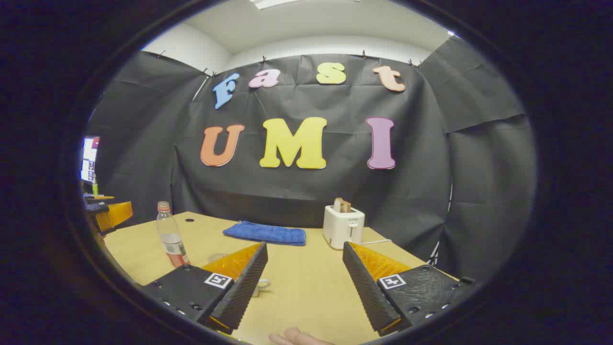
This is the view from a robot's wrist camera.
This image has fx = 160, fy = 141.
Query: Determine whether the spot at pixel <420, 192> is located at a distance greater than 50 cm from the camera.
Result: Yep
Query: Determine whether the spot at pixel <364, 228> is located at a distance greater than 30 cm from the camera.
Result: Yep
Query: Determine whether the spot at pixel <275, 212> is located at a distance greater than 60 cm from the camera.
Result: Yep
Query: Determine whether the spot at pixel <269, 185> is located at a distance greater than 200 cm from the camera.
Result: Nope
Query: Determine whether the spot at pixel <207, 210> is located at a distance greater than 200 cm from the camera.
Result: Nope
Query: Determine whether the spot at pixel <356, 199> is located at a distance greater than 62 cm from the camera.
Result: Yep
